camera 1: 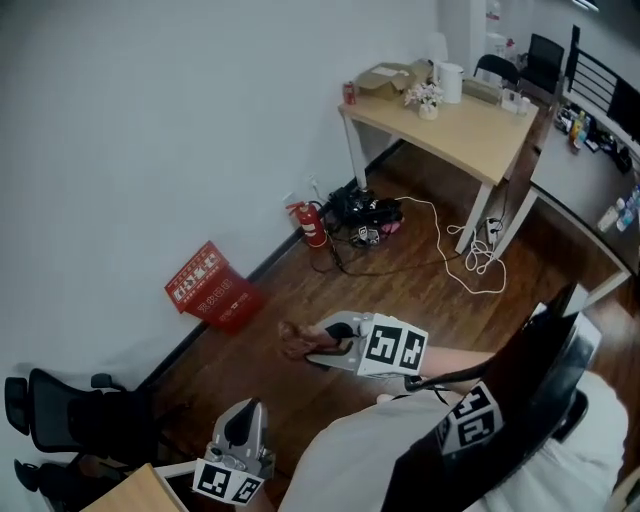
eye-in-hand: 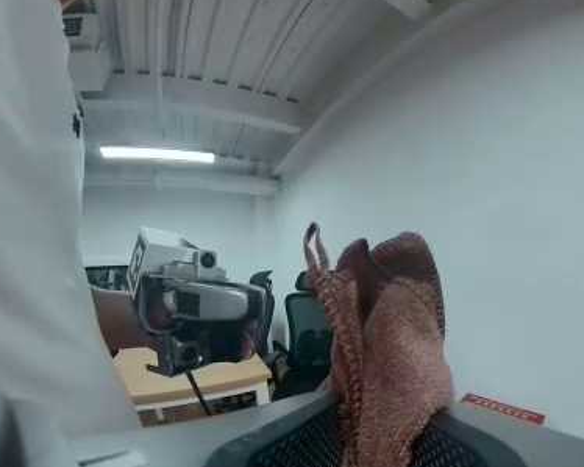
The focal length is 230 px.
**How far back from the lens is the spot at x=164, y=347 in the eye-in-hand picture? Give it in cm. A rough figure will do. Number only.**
22

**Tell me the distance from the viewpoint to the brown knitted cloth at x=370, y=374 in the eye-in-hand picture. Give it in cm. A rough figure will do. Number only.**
8

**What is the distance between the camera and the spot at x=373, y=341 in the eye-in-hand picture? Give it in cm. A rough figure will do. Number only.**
8

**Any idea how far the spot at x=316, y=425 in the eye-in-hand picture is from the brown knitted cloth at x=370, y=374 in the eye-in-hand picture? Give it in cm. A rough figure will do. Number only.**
3

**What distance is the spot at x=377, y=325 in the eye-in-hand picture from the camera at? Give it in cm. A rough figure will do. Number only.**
9

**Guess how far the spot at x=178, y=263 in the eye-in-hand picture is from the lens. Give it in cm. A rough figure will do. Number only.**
25

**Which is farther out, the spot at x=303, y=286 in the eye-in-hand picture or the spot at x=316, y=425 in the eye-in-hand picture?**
spot at x=303, y=286 in the eye-in-hand picture

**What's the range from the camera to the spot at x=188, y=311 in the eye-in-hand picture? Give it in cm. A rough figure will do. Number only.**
20

